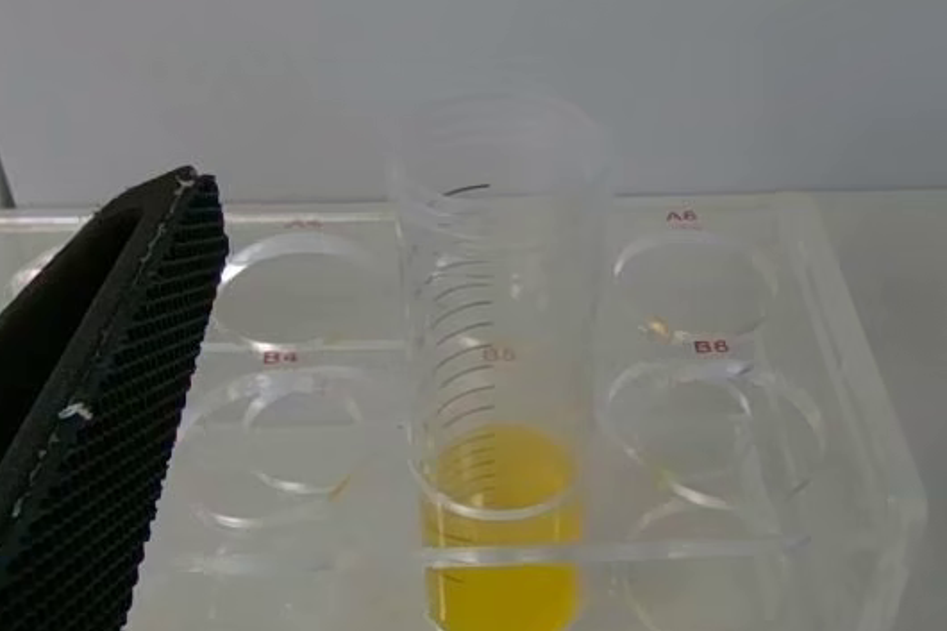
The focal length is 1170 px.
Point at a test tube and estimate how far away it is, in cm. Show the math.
Position in the image: (519, 447)
Edge pixels: (415, 378), (590, 378)
Size in the image = 590 - 415 = 175 px
Actual size ≈ 3.1 cm
Depth = focal length × actual size / size in the image = 1170 × 3.1 / 175 = 20.7 cm
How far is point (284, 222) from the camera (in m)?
0.332
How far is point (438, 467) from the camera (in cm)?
19.0
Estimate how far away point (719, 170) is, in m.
0.350
